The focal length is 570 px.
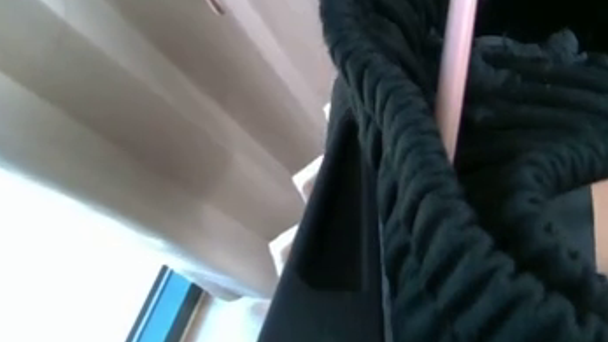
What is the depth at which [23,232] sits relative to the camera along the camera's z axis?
43.06 inches

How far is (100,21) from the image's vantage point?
82.2 centimetres

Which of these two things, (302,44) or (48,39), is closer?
(48,39)

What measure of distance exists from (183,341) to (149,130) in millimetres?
675

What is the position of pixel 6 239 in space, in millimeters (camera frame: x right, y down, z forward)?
(-514, 117, 1061)

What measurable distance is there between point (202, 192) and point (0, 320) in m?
0.42

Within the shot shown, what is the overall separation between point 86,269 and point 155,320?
0.24 metres

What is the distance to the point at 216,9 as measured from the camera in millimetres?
955

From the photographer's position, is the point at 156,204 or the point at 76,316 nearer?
the point at 156,204

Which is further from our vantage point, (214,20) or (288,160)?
(288,160)

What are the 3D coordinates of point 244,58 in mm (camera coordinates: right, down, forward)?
(-110, -211, 1080)

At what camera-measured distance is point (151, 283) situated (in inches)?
57.49

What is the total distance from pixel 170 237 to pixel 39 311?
0.39 meters

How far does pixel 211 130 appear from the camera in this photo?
1044 millimetres

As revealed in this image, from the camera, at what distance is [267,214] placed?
130.5 cm

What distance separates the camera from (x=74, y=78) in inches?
31.75

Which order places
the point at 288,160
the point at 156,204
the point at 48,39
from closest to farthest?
the point at 48,39
the point at 156,204
the point at 288,160

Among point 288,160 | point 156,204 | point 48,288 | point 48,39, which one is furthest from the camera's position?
point 288,160

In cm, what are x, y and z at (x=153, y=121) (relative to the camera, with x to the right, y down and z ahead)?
(-23.5, -7.9, 92.9)

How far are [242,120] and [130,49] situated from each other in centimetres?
37.1

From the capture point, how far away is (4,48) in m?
0.73

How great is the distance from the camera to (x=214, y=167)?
3.589ft

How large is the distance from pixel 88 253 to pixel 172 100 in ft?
1.59
